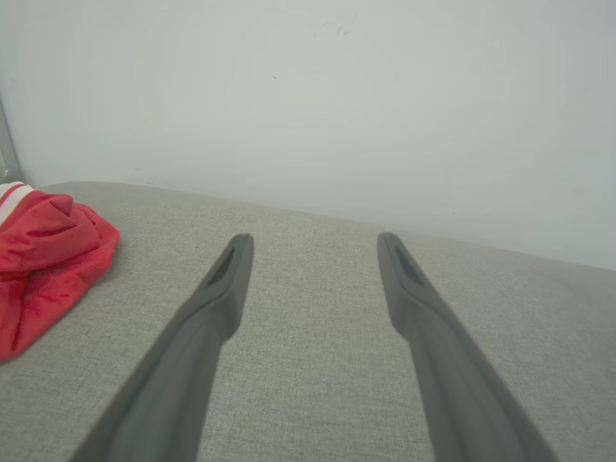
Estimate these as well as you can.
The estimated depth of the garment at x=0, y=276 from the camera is 232 millimeters.
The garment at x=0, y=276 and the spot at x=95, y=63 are 520 millimeters apart.
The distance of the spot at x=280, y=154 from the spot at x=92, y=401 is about 510 millimeters.
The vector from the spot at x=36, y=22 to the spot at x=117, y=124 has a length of 212 millimeters.
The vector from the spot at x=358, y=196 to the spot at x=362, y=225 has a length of 204 millimeters.
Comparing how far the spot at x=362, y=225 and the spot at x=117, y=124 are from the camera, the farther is the spot at x=117, y=124.
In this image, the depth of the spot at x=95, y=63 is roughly 583 millimeters.
